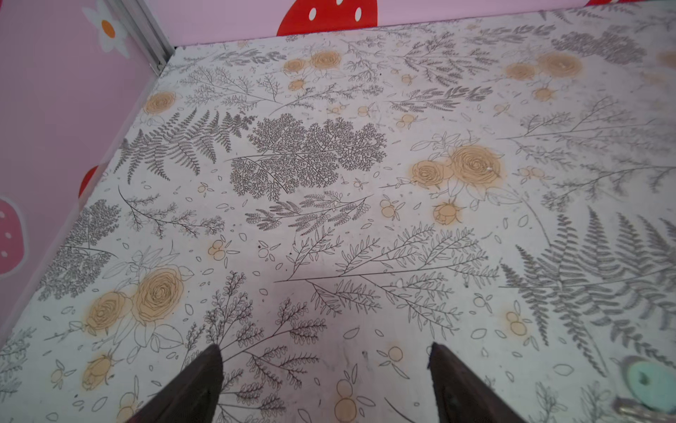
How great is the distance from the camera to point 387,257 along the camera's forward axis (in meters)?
0.178

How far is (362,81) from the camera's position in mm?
277

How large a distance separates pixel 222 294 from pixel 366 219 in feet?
0.408

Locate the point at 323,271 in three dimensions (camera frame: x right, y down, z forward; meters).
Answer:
(-0.004, 0.035, 0.178)

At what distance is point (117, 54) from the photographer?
333 millimetres

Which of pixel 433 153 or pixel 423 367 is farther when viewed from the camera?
pixel 433 153

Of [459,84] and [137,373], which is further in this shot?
[459,84]

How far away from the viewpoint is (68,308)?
0.187 m

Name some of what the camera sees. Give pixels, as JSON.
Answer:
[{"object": "pale mint tag", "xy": [643, 378]}]

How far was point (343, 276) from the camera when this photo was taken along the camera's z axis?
0.574 ft

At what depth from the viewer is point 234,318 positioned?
17.0 centimetres

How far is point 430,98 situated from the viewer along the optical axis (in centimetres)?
25.1

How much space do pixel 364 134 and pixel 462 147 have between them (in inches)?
3.63

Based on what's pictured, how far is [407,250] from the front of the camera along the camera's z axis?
0.179 meters

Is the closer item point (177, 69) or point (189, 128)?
point (189, 128)

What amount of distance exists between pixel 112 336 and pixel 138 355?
0.091 feet

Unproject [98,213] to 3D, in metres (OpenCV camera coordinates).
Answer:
(-0.221, -0.008, 0.228)

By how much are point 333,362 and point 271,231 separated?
10.4 cm
